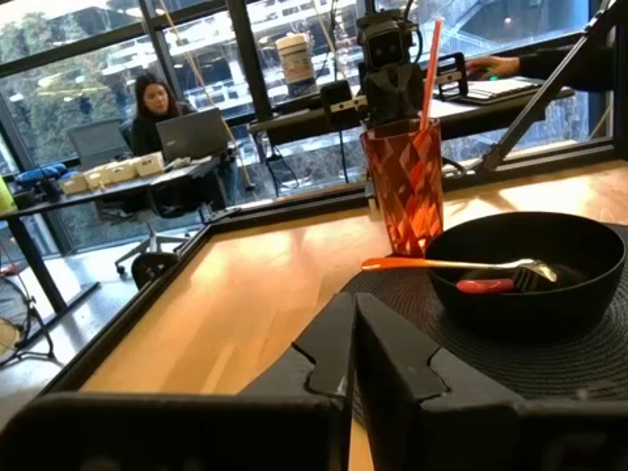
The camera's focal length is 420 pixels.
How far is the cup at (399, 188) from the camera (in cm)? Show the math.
Actual span ≈ 7.7 cm
Edges: (374, 190), (440, 187)
Span in the image = √((440 - 374)² + (190 - 187)²) = 66 px
Distance from the camera = focal length × actual span / span in the image = 420 × 7.7 / 66 = 49.0 cm
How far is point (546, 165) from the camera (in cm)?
70.0
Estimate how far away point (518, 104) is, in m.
0.962
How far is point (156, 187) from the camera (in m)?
1.974
